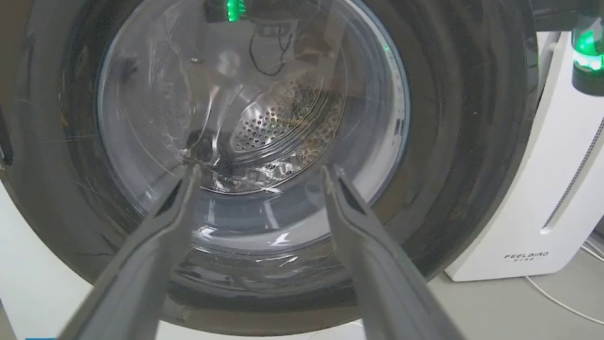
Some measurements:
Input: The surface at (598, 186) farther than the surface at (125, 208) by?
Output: 435 mm
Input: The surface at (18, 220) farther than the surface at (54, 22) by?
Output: 84 mm
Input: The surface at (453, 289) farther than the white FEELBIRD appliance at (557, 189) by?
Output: 113 mm
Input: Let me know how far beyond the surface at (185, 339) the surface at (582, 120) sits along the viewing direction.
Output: 194 mm
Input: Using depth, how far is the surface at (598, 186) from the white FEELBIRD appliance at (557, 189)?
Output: 122 mm
